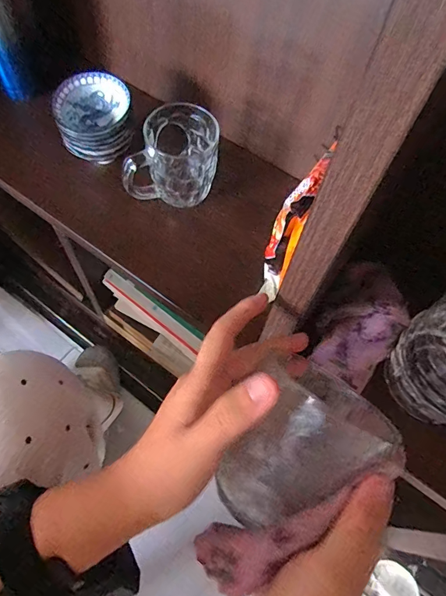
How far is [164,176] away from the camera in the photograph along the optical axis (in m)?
0.430

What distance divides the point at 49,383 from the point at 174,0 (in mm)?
414

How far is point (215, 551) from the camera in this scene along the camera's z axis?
0.231 metres

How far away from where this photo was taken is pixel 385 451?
221 mm

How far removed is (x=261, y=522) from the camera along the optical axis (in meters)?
0.221

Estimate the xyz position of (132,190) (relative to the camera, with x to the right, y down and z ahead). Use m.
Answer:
(-0.097, -0.116, 0.429)

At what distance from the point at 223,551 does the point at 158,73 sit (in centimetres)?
53.2

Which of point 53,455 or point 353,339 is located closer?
point 53,455

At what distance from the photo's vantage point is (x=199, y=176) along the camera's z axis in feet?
1.399

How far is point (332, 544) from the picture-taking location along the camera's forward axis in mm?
209

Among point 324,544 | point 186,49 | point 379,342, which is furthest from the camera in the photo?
point 186,49

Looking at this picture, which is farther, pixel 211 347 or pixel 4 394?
pixel 4 394

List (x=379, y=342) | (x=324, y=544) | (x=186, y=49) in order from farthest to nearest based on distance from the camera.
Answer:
(x=186, y=49)
(x=379, y=342)
(x=324, y=544)

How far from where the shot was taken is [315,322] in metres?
0.396

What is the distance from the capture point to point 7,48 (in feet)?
1.633

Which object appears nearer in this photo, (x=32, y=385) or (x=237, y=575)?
(x=237, y=575)

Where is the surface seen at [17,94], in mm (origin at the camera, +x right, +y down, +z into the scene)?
(-280, -276, 534)

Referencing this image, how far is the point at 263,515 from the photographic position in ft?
0.728

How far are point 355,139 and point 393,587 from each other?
2.287 ft

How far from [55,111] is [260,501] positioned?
0.415m

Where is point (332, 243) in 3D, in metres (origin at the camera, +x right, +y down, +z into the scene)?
(0.054, -0.027, 0.201)

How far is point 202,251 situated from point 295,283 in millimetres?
305
